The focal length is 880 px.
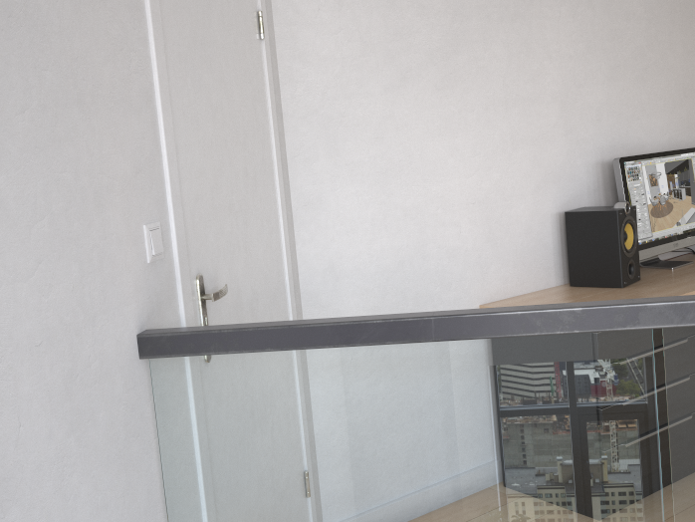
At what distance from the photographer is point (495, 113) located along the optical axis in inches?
141

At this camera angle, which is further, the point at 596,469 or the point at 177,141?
the point at 177,141

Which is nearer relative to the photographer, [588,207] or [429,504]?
[429,504]

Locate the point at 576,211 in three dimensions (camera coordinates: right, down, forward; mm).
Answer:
(973, -209, 3703)

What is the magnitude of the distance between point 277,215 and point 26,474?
1.57 m

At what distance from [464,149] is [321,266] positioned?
806mm

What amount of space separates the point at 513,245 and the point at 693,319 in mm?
2086

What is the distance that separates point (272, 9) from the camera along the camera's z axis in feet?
9.74

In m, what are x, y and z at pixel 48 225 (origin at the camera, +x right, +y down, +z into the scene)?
(-0.49, -0.06, 1.49)

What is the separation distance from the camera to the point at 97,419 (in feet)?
5.29

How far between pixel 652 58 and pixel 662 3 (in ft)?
0.93

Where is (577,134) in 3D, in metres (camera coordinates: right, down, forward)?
(1.02, -0.56, 3.86)

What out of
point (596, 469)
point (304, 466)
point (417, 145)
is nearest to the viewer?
point (596, 469)

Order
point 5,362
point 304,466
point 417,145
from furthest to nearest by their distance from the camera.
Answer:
point 417,145
point 304,466
point 5,362

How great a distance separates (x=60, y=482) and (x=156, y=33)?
3.23 ft

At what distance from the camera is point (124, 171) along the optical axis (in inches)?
70.1

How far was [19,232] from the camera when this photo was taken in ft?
4.60

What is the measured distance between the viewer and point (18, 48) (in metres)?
1.43

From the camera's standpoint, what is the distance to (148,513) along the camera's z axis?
5.89ft

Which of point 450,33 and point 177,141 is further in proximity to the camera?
point 450,33

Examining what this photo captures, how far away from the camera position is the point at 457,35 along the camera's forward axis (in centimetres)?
344

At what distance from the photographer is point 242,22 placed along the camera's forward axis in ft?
8.60

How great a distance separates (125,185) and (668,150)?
3.21 metres
